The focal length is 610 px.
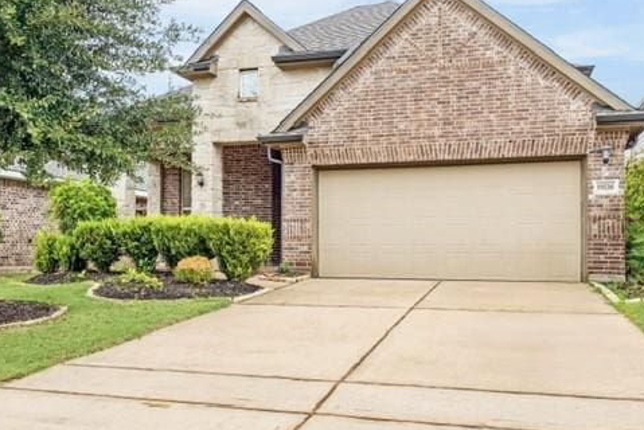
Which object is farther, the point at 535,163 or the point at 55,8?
the point at 535,163

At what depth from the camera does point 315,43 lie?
16.2 metres

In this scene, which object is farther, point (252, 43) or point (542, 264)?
point (252, 43)

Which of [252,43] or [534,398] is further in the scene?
[252,43]

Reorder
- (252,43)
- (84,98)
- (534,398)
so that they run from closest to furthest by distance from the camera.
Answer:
(534,398), (84,98), (252,43)

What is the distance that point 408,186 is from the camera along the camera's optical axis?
11.8 m

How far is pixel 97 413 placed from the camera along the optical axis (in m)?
3.91

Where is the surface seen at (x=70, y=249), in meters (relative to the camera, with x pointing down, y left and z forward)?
(0.68, 5.05, 12.51)

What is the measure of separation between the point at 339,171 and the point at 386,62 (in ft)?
7.67

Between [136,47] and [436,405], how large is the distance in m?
5.89

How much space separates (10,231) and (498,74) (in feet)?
45.9

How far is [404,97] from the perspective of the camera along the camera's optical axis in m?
11.7

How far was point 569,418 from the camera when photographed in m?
3.65

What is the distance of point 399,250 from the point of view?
38.7 feet

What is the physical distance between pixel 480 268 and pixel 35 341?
7.81 metres

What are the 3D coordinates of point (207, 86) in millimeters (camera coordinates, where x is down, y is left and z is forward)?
(-3330, 2950, 15857)

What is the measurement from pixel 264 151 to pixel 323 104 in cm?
382

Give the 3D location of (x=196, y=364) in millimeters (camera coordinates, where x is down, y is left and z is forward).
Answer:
(1252, 1042, 5172)

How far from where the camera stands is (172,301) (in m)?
8.66

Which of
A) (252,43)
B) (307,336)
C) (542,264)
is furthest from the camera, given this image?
(252,43)

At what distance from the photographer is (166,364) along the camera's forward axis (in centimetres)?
518

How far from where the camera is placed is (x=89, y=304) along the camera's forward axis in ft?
27.8

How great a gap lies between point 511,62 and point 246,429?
938 cm
